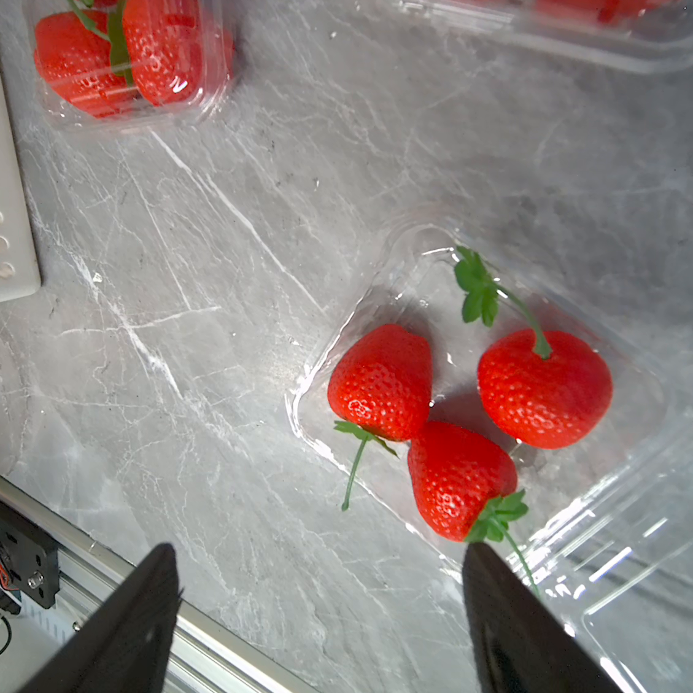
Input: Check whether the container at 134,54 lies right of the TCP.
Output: no
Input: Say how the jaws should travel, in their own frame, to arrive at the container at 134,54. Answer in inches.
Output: It's 2.9 inches left, 4.2 inches up and 4.8 inches forward in the gripper's frame.
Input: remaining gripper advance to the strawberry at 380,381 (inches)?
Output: The strawberry at 380,381 is 2.7 inches ahead.
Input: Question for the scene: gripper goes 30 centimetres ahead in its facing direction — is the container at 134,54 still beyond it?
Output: no
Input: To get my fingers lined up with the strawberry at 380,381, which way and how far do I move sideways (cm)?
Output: Probably 2.1 centimetres right.
